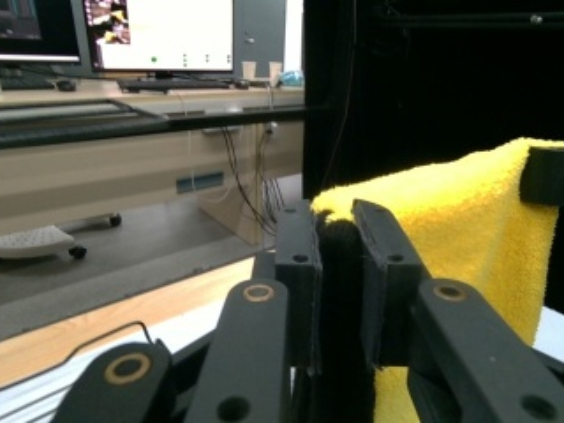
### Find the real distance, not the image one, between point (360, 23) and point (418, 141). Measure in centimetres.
48.9

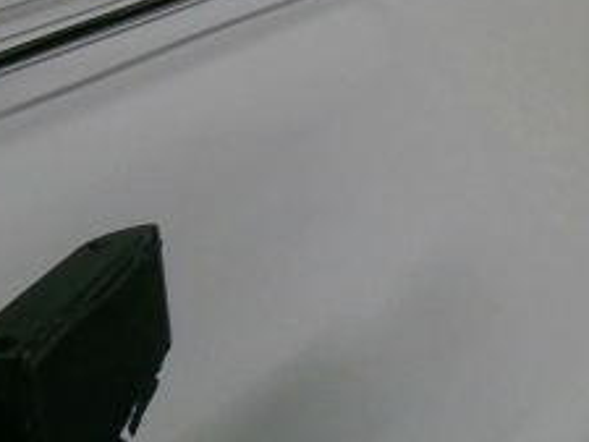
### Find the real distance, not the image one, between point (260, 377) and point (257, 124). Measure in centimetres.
9.0

